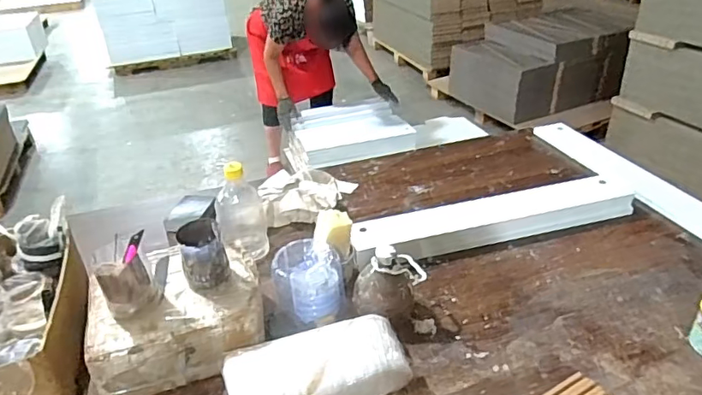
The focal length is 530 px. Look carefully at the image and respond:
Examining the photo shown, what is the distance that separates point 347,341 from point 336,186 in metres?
0.475

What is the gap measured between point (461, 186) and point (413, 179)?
102 mm

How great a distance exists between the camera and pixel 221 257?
717 mm

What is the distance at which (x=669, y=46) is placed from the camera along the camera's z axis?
2045mm

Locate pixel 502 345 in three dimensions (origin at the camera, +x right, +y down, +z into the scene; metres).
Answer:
(0.212, 0.209, 0.743)

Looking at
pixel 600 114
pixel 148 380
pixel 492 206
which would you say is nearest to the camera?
pixel 148 380

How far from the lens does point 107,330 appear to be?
67.2cm

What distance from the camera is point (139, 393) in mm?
682

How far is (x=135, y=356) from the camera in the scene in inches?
25.72

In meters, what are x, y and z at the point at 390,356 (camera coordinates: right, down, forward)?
(0.051, 0.202, 0.671)

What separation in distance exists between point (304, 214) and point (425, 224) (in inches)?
9.13

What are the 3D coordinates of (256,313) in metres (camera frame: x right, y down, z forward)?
(-0.127, 0.155, 0.708)

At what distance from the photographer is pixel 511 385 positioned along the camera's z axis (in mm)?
689

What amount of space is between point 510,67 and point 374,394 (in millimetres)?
2394

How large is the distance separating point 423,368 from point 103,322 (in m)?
0.427

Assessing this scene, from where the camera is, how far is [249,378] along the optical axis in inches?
25.84

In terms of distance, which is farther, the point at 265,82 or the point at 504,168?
the point at 265,82

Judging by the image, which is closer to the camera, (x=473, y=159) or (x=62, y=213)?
(x=62, y=213)

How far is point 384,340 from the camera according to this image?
27.01 inches

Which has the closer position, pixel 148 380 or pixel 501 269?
pixel 148 380

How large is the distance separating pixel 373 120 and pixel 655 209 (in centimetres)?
153.2

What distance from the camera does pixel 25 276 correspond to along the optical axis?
0.794m

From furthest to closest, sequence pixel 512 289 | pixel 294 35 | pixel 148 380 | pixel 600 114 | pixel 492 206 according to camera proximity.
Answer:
pixel 600 114
pixel 294 35
pixel 492 206
pixel 512 289
pixel 148 380
